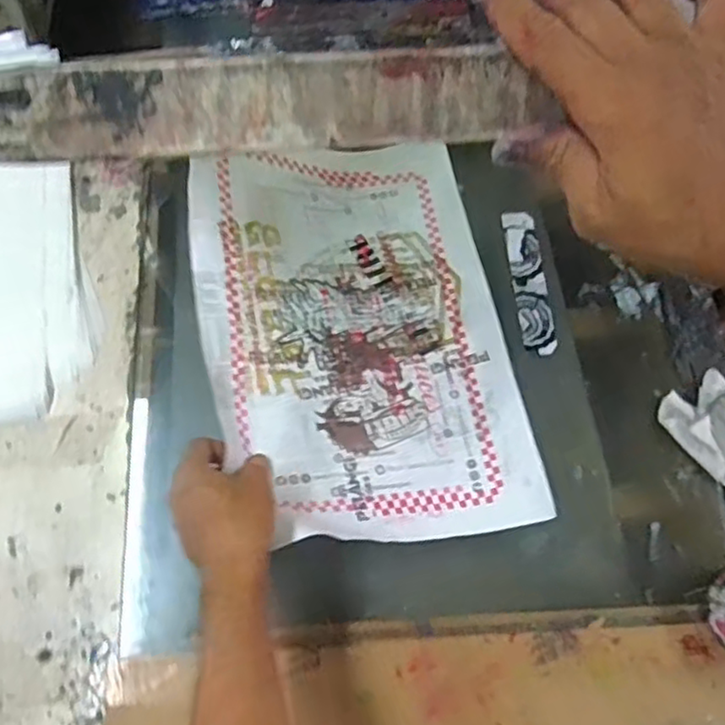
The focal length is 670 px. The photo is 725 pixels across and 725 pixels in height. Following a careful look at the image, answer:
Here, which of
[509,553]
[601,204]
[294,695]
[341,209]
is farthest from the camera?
[341,209]

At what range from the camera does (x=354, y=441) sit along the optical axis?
1.941ft

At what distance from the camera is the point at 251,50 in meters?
0.671

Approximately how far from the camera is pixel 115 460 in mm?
603

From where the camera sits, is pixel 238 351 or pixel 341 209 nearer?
pixel 238 351

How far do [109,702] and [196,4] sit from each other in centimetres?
89.3

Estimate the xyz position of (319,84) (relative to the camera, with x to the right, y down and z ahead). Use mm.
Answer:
(-18, -118, 282)

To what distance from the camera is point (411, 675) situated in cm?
54.4

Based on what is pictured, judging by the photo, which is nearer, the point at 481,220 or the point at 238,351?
the point at 238,351

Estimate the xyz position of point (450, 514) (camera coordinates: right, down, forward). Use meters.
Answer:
(0.076, 0.131, 0.581)

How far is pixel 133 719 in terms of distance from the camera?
525 mm

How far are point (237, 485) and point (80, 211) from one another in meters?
0.380

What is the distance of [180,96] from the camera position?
0.916ft

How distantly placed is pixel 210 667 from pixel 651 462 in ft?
1.506

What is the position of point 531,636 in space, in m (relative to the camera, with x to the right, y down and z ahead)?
(0.139, 0.225, 0.553)

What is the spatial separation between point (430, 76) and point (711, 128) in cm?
11.3

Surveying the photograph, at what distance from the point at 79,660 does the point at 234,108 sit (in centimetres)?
46.6

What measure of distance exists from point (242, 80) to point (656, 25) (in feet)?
0.555

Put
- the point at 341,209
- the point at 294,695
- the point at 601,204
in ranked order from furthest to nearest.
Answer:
1. the point at 341,209
2. the point at 294,695
3. the point at 601,204

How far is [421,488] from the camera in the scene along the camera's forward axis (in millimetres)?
585

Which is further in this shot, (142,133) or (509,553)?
(509,553)

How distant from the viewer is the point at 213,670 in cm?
39.9

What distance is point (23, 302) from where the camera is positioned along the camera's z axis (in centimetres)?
75.8
